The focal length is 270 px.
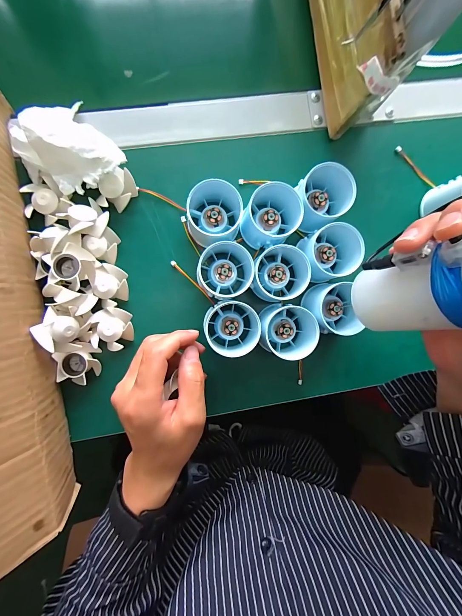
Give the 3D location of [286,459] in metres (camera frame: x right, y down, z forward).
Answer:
(0.092, 0.251, 0.452)

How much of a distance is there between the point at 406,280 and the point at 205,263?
0.615 feet

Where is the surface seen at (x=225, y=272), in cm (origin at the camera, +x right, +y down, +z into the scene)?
(-0.6, -3.5, 26.6)

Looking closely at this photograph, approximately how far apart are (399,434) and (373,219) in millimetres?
234

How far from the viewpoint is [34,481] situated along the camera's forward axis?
0.222m

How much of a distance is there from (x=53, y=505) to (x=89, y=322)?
159 mm

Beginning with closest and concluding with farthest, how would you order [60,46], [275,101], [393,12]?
[393,12] < [275,101] < [60,46]

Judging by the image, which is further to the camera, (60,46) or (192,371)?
(60,46)

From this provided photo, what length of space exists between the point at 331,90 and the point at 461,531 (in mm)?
468

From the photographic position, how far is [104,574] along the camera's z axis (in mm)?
247

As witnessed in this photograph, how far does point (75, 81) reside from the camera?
1.955 ft

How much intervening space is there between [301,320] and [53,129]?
0.296 metres

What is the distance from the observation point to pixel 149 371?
0.703 feet

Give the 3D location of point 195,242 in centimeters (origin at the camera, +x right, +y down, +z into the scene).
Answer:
(-3.7, -7.0, 29.0)

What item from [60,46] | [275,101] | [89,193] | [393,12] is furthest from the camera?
[60,46]

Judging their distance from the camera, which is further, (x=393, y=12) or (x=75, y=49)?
(x=75, y=49)

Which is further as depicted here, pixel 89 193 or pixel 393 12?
pixel 89 193

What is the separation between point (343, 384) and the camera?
31.9 centimetres

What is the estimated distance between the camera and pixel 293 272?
0.983ft

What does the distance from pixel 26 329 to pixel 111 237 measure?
0.114m

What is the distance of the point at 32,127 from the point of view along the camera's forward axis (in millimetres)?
238

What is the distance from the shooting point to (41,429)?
23.1 centimetres

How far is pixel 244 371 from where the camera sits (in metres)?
0.317
